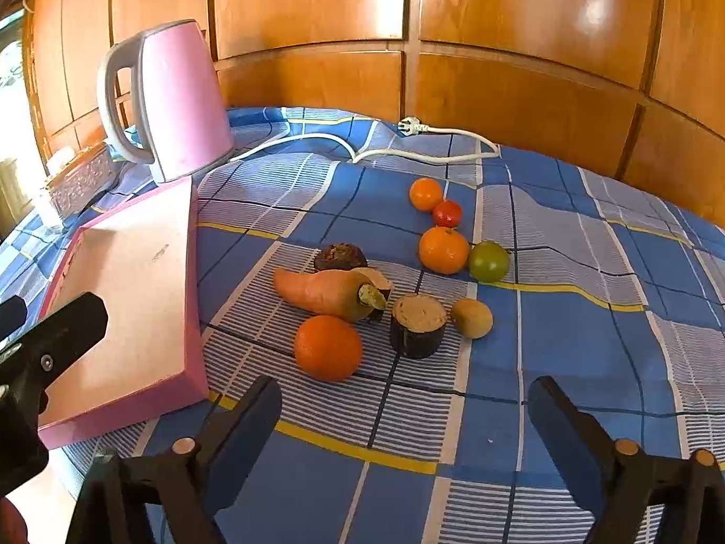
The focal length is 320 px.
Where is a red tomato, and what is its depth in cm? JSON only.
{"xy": [446, 213], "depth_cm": 29.6}
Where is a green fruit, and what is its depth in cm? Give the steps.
Position in the image: (487, 258)
Edges: (468, 262), (509, 262)
Apparent size = 509 − 468 = 41 px
Real size ≈ 3.2 cm
Depth = focal length × real size / apparent size = 320 × 3.2 / 41 = 25.0 cm
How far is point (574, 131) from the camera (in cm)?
42.5
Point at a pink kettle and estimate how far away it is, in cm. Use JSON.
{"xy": [185, 135], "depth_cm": 32.6}
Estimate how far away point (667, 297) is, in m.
0.248
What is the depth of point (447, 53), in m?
0.394
